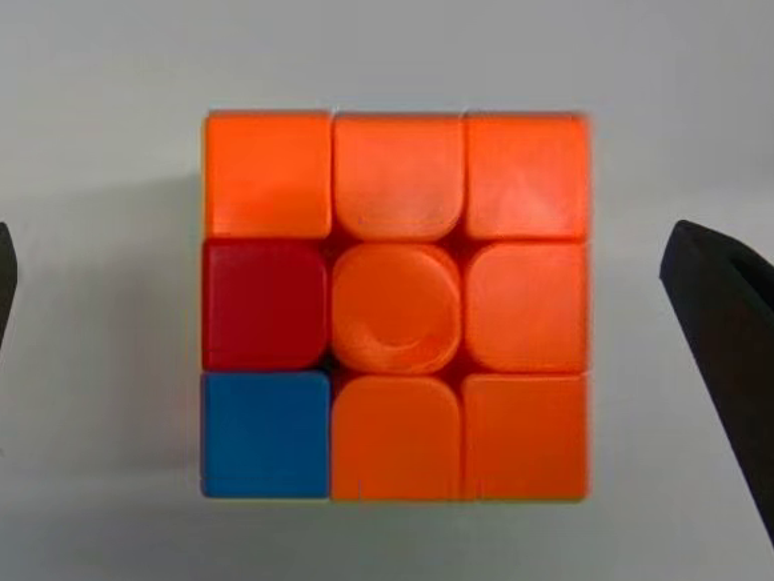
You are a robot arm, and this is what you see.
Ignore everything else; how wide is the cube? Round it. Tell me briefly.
5 centimetres, roughly.

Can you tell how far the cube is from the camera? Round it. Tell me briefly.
That's 11 centimetres.

